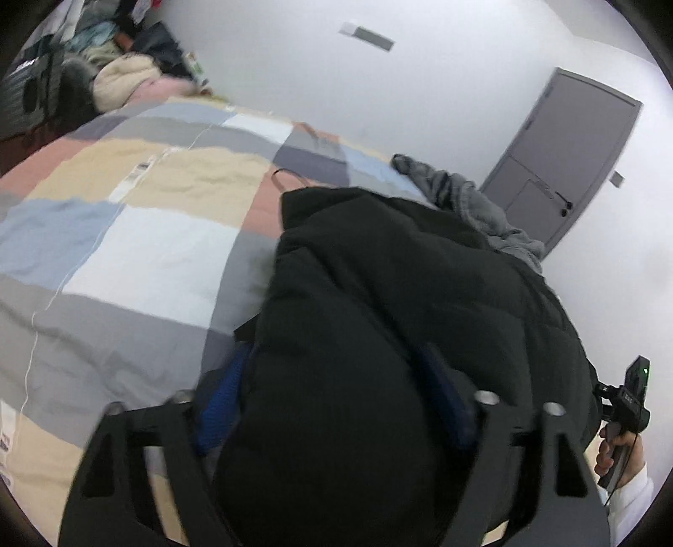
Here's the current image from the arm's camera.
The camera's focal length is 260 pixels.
- Could you estimate how far the patchwork bedspread at (125, 252) is from the camera?
A: 0.057 meters
B: 0.111 meters
C: 0.218 meters
- C
- How far is the surface at (520, 110) to the patchwork bedspread at (125, 252)?
A: 0.585 meters
B: 1.187 meters
C: 2.407 meters
D: 0.289 meters
- C
- What's the depth to the surface at (417, 175)?
A: 0.748 meters
B: 0.351 meters
- A
- Next, the distance between the surface at (440, 163) and the surface at (431, 80).
A: 0.667 meters
B: 1.216 meters
- A
- Estimate the distance between the camera and the surface at (148, 211).
A: 0.536 meters
B: 1.075 meters
C: 0.268 meters
- C
- How much distance separates the camera from the surface at (440, 163)?
A: 1.051 meters
B: 1.741 meters
- B
- In this picture, how far from the camera is the surface at (394, 97)?
A: 5.194 meters
B: 2.676 meters
C: 0.710 meters
D: 1.378 meters
- D
- From where this photo was taken, how far away is the surface at (180, 101)?
A: 1.102 meters
B: 0.560 meters
C: 0.786 meters
- B
